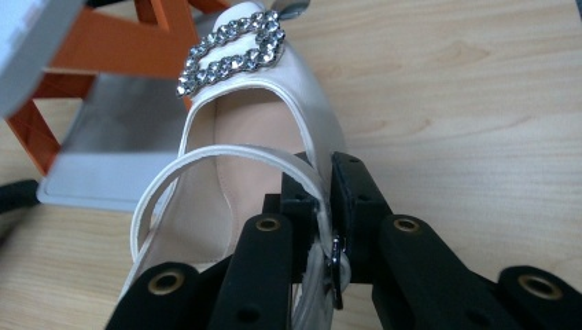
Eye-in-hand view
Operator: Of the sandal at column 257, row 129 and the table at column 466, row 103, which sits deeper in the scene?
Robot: The table
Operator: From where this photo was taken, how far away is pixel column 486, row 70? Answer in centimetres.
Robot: Roughly 23.4 centimetres
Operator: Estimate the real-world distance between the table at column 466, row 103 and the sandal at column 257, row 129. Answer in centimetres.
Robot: Roughly 17.1 centimetres
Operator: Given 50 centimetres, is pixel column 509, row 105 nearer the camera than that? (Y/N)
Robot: Y
